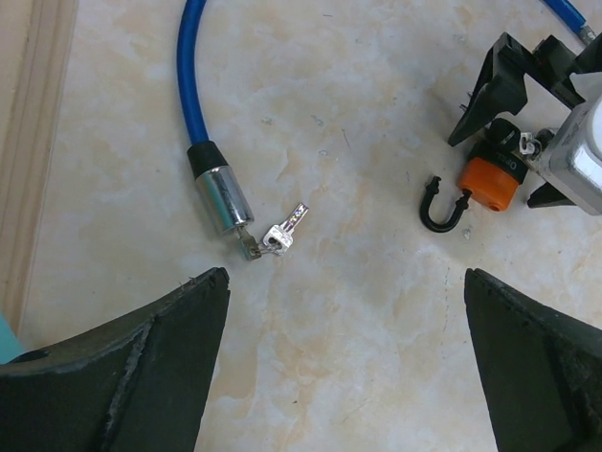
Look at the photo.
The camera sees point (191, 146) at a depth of 278mm.
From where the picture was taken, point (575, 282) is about 326mm away.
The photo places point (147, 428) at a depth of 93mm.
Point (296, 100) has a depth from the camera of 313mm.
